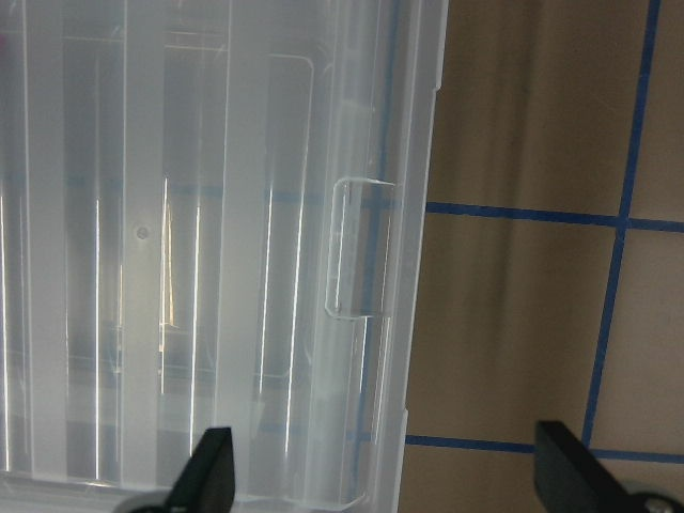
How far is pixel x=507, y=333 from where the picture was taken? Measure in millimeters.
Somewhere near 494 millimeters.
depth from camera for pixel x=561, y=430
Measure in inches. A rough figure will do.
It's 5 inches away.
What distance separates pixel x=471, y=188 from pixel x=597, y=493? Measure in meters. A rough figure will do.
It's about 0.39 meters.
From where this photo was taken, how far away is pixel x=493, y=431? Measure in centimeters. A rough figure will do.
51 centimeters from the camera.
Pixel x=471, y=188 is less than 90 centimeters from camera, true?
yes
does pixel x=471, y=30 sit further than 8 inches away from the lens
yes
